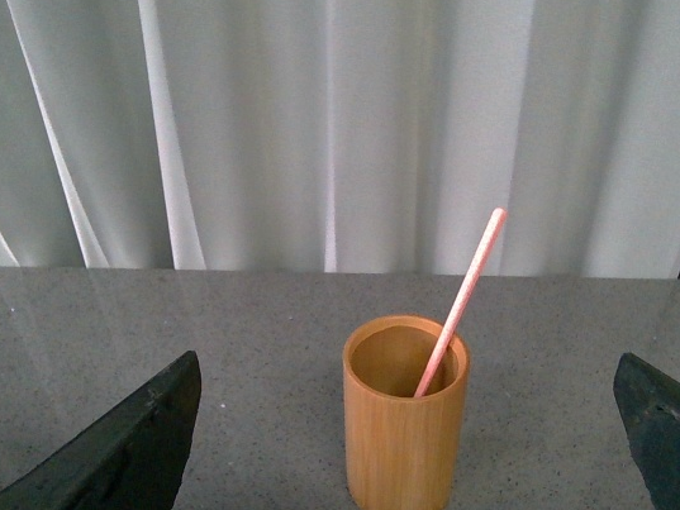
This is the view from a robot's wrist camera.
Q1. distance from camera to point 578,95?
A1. Depth: 535 millimetres.

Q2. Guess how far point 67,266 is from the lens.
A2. Somewhere near 714 millimetres.

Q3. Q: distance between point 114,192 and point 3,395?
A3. Somewhere around 257 millimetres.

